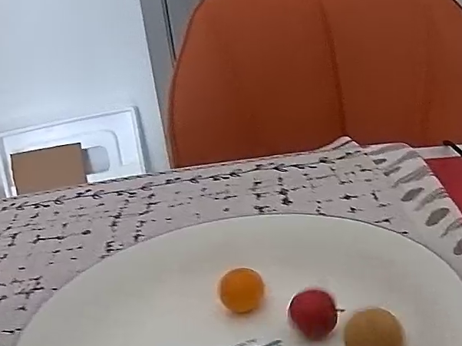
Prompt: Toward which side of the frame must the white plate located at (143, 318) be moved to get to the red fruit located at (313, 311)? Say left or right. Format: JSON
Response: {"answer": "right"}

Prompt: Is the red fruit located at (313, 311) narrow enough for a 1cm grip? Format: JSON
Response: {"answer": false}

